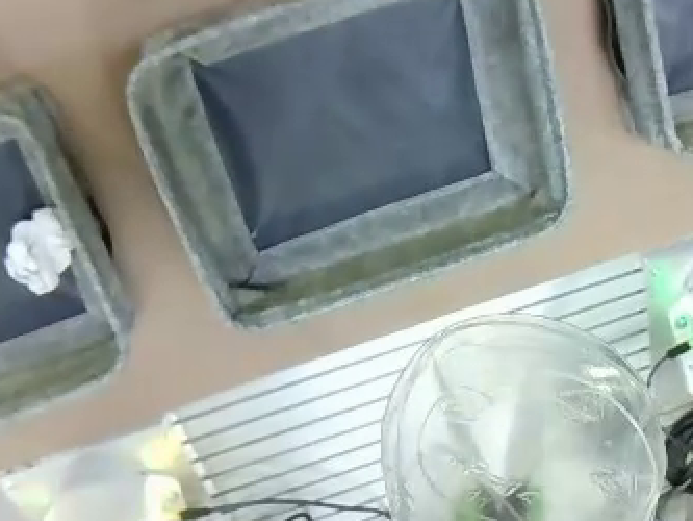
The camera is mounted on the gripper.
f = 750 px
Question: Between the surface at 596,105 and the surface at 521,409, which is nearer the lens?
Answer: The surface at 521,409

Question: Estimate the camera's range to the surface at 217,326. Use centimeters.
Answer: 64.9 cm

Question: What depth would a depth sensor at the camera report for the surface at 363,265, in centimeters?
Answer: 61.0 cm

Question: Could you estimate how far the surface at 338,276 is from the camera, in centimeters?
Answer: 60.5 cm

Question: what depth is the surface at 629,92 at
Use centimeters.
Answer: 57.6 cm

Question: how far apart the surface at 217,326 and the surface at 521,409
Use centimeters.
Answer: 54.6 cm

